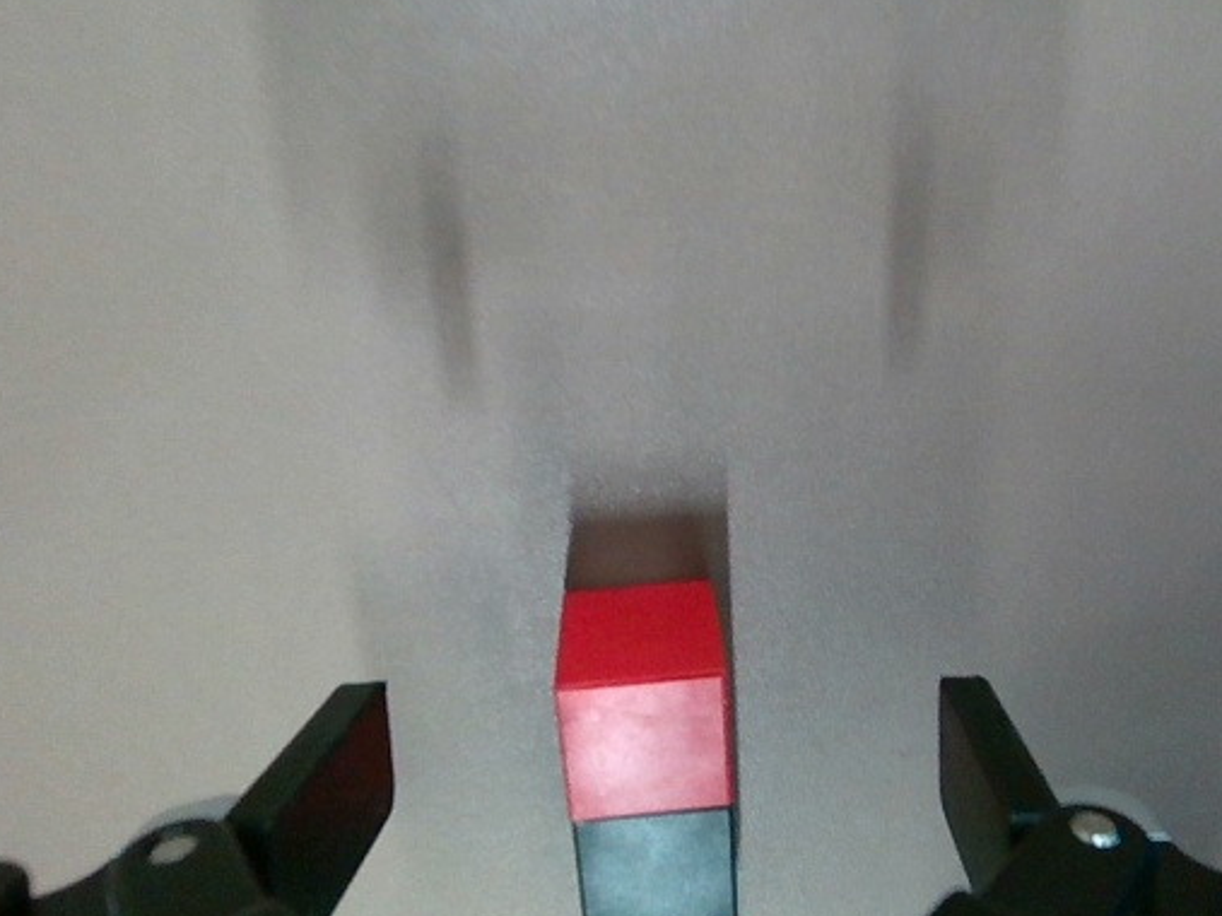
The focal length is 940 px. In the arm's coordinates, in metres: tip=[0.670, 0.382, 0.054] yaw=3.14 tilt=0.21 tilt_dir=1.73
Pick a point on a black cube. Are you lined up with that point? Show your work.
Black cube: pixel (659, 866)
Going straight down, the gripper lands at: (668, 538)
Error right in the image ≈ -0.003 m
Error up in the image ≈ -0.060 m
Image right, in the arm's axes = (cos(yaw), sin(yaw)) = (cos(3.14), sin(3.14)) = (-1.000, 0.002)
Image up, in the arm's axes = (-sin(yaw), cos(yaw)) = (-0.002, -1.000)
Move = error right × image right + error up × image up = -0.003 × (-1.000, 0.002) + (-0.060) × (-0.002, -1.000) = (0.003, 0.060) m
Target = tip + move = (0.670, 0.382) + (0.003, 0.060) = (0.673, 0.442) m
Distance to move = √(0.003² + 0.060²) = 0.060 m
Lined up (within 0.02 m)? 0.060 ≥ 0.02, so no
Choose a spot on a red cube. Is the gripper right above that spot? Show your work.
Red cube: pixel (644, 697)
Going straight down, the gripper lands at: (668, 538)
Error right in the image ≈ -0.004 m
Error up in the image ≈ -0.015 m
Image right, in the arm's axes = (cos(yaw), sin(yaw)) = (cos(3.14), sin(3.14)) = (-1.000, 0.002)
Image up, in the arm's axes = (-sin(yaw), cos(yaw)) = (-0.002, -1.000)
Move = error right × image right + error up × image up = -0.004 × (-1.000, 0.002) + (-0.015) × (-0.002, -1.000) = (0.004, 0.015) m
Target = tip + move = (0.670, 0.382) + (0.004, 0.015) = (0.674, 0.397) m
Distance to move = √(0.004² + 0.015²) = 0.016 m
Lined up (within 0.02 m)? 0.016 < 0.02, so yes
